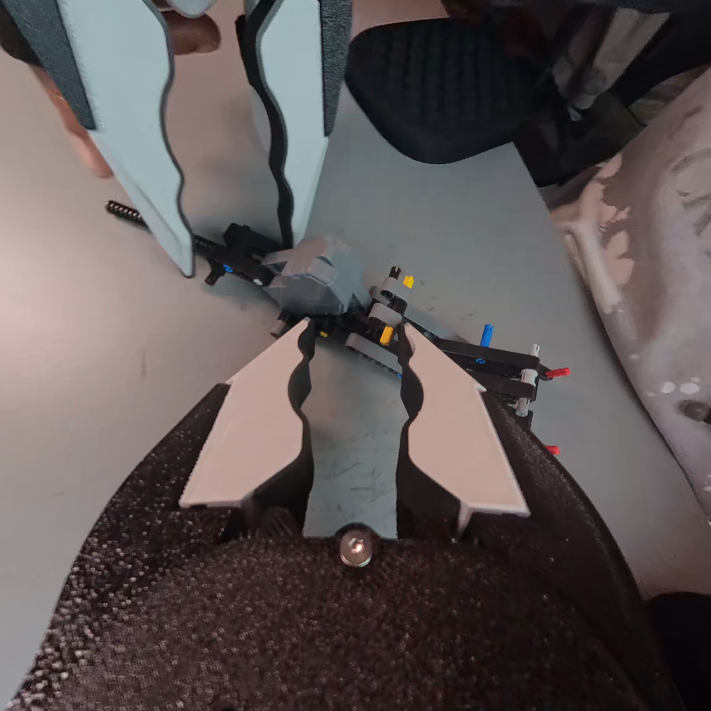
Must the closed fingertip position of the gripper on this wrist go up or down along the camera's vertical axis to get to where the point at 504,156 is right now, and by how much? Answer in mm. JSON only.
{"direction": "up", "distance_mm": 164}

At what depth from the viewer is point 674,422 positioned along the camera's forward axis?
0.213 m

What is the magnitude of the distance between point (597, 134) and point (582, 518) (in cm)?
198.0

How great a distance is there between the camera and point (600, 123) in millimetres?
1388

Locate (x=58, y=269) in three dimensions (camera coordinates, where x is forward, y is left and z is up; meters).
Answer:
(0.147, 0.146, 0.042)

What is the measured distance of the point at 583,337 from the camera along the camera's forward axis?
23.2 centimetres

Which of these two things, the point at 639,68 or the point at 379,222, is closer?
the point at 379,222

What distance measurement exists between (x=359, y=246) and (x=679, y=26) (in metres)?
1.561

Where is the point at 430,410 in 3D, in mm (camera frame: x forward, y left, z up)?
(86, -22, -16)

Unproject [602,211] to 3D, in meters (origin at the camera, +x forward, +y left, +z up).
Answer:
(0.264, -0.219, 0.128)

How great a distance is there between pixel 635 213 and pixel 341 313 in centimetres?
26.6

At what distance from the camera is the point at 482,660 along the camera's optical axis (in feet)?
0.132

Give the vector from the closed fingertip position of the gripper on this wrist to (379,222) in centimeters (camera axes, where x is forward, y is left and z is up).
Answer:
(5.7, -1.6, 7.9)

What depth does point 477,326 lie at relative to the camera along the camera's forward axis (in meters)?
0.208

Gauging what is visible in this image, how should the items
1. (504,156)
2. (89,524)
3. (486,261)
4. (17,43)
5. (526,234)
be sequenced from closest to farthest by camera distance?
(17,43)
(89,524)
(486,261)
(526,234)
(504,156)

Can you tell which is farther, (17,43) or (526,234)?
(526,234)

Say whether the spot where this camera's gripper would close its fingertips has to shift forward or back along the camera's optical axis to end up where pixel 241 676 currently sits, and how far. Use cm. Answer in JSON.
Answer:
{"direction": "back", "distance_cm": 11.4}

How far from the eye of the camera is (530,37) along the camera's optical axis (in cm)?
128.6

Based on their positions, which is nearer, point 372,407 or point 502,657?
point 502,657

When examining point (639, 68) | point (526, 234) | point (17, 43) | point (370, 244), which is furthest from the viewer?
point (639, 68)

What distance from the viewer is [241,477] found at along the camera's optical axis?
0.067m

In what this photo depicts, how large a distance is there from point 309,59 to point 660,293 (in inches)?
10.34

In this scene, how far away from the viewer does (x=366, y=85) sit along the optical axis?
0.226 meters

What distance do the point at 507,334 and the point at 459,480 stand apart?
174mm

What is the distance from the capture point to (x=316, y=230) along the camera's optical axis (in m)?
0.194

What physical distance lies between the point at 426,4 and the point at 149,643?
0.482 m

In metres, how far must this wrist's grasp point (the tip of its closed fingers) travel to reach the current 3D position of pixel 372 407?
0.049
